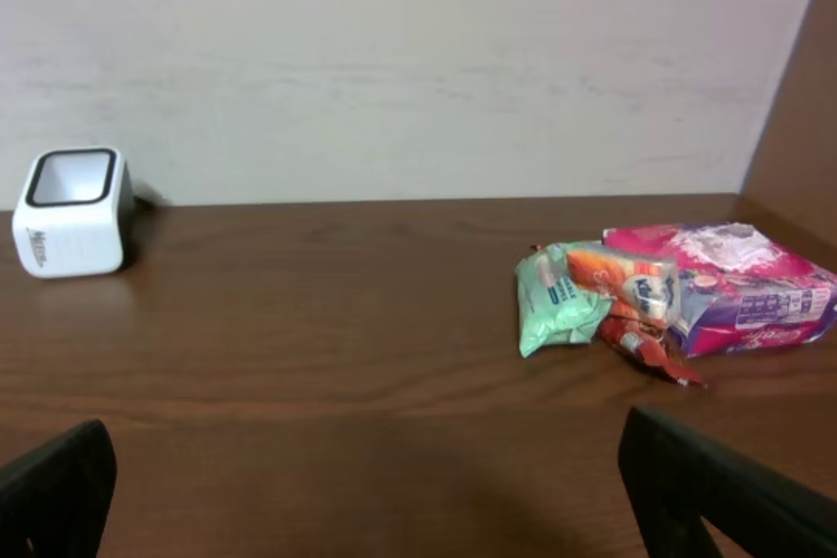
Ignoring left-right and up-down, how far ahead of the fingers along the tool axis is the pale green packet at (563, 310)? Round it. Around 26 cm.
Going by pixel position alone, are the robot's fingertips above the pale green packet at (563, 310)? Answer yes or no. No.
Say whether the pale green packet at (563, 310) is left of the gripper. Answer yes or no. No.
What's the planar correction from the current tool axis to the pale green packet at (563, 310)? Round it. 15 cm to the right and 10 cm down.
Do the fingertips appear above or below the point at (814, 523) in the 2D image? Above.
